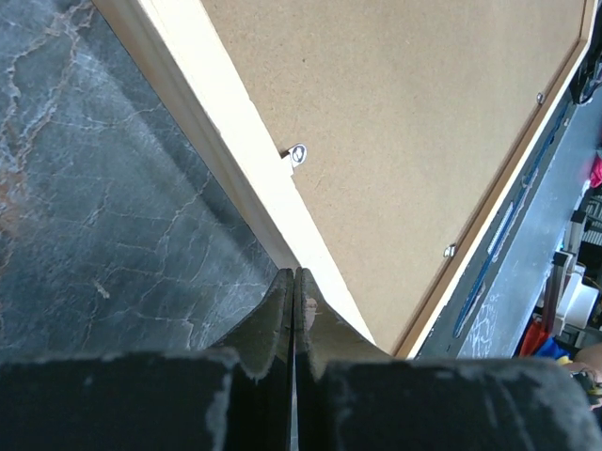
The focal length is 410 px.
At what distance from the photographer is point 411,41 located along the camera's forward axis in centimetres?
18.9

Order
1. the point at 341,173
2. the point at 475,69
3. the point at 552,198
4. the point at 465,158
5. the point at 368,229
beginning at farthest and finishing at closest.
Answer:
the point at 552,198 > the point at 465,158 > the point at 475,69 > the point at 368,229 > the point at 341,173

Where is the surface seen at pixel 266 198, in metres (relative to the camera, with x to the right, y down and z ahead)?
(-0.011, -0.008, 0.128)

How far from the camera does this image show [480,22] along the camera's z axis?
23.9 centimetres

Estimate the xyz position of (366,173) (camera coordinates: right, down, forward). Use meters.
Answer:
(0.031, -0.025, 0.192)

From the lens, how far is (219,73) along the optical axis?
0.336ft

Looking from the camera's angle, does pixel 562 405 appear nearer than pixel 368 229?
Yes

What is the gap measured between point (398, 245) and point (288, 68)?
13.8 centimetres

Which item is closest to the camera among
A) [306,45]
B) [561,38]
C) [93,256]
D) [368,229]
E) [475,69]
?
[93,256]

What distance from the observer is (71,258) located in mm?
110

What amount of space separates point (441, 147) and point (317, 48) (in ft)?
0.437

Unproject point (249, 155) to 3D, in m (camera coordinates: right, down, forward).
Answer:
(-0.015, -0.020, 0.118)

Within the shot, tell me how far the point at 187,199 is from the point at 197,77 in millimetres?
46

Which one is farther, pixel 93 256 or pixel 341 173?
pixel 341 173

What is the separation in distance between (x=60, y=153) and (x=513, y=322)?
75.6 cm

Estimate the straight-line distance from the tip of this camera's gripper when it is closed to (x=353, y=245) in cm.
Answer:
6.0

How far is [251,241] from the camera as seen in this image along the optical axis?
0.527ft

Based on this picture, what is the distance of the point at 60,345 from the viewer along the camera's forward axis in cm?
11.4

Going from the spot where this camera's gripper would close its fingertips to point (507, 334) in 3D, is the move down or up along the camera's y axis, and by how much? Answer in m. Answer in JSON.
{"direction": "down", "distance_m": 0.167}

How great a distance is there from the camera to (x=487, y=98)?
283mm

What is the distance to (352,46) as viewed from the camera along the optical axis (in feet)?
0.517

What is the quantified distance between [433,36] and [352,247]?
0.371ft

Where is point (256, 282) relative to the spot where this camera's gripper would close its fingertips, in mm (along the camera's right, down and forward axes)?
(-16, 5, 21)

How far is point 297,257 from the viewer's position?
150mm

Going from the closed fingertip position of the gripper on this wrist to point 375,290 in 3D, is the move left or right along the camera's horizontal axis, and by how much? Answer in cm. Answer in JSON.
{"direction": "right", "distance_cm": 4.6}

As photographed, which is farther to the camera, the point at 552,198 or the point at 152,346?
the point at 552,198

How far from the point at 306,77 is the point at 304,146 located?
0.080ft
